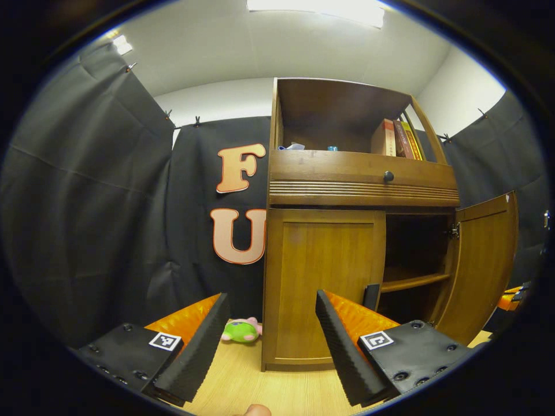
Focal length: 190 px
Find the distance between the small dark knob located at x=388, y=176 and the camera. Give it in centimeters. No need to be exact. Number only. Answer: 38
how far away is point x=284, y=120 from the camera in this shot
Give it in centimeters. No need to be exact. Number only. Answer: 87
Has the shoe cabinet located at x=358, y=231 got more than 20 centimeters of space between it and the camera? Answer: yes
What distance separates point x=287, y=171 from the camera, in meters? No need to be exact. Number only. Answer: 0.42
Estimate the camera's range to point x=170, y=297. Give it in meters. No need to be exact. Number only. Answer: 0.75
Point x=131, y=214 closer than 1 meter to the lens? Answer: yes
